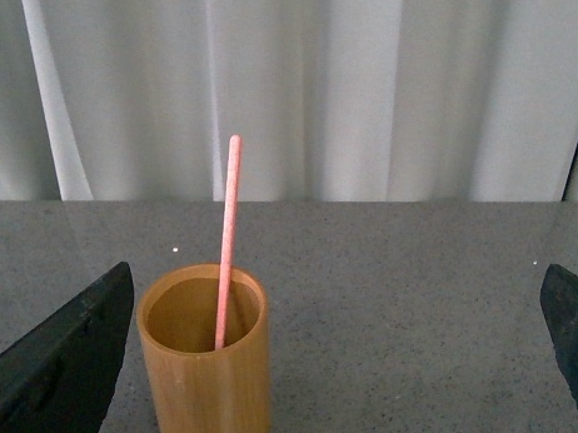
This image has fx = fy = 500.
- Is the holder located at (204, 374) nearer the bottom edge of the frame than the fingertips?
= yes
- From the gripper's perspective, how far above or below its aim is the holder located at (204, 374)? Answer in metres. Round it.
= down 0.17
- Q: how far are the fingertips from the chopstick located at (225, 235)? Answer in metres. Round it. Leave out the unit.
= 0.23
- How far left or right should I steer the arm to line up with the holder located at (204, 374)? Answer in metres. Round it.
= left 0.05
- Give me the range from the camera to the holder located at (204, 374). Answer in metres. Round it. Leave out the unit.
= 0.28
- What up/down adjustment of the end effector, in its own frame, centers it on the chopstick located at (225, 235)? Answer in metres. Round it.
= down 0.13
